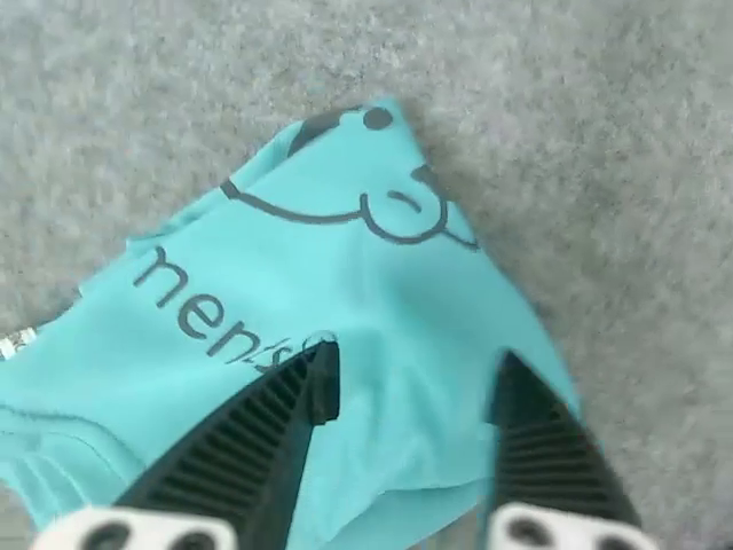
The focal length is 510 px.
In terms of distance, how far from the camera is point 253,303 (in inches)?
6.43

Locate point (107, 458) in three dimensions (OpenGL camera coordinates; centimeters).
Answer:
(-8.5, -5.7, -16.2)

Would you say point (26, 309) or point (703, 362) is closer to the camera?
point (26, 309)

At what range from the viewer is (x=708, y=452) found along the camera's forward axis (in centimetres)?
21.0

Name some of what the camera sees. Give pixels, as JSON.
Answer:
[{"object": "teal shirt", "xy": [345, 288]}]

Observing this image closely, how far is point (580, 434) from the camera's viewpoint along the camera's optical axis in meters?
0.097

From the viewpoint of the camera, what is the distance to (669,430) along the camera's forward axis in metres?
0.207

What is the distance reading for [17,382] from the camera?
0.163 meters

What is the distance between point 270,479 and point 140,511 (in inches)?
0.80

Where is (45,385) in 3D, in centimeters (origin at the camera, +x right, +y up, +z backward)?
(-10.5, -3.5, -16.3)

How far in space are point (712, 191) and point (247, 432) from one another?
19.6 centimetres

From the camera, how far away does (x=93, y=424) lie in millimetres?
163

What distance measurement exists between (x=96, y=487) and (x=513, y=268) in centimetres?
15.8

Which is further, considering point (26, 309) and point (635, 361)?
point (635, 361)

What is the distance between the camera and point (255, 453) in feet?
0.303

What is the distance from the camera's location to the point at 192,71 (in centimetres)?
17.9

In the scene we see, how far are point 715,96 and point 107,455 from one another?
0.251m

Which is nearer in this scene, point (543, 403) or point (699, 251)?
point (543, 403)
